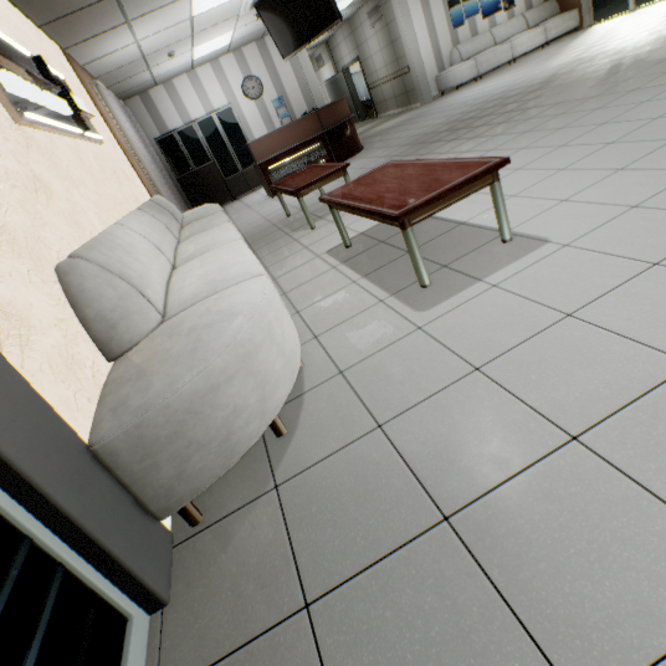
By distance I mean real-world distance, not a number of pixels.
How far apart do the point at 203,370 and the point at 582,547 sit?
1297 millimetres

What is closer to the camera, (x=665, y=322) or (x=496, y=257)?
(x=665, y=322)

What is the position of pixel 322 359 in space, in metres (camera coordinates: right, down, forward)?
(-0.07, 0.15, 2.35)

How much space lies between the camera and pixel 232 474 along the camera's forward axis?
1846 millimetres

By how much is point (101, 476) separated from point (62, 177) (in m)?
2.31

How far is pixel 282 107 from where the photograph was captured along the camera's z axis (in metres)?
10.8

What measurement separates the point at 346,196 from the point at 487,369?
2004 millimetres

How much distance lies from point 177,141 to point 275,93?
3.05 m

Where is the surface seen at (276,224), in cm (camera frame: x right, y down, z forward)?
(-89, -171, 609)

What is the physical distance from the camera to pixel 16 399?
1.19 metres

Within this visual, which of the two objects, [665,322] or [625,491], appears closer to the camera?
[625,491]

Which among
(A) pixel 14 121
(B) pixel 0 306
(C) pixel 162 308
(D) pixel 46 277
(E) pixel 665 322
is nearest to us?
(B) pixel 0 306

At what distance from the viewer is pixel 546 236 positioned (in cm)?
250

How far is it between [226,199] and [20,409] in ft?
34.8

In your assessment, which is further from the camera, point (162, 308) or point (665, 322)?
point (162, 308)

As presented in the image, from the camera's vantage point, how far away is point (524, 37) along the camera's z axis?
1139cm

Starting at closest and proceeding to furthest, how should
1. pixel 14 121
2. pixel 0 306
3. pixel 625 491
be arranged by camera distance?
pixel 625 491 → pixel 0 306 → pixel 14 121

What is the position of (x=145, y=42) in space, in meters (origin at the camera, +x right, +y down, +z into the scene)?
(-3.21, -4.99, 6.49)

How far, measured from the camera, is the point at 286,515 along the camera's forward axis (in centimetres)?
154

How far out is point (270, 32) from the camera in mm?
6048

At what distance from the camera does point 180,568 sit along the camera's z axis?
153cm

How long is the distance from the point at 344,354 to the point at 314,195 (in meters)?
5.16

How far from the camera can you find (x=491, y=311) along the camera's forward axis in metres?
2.09
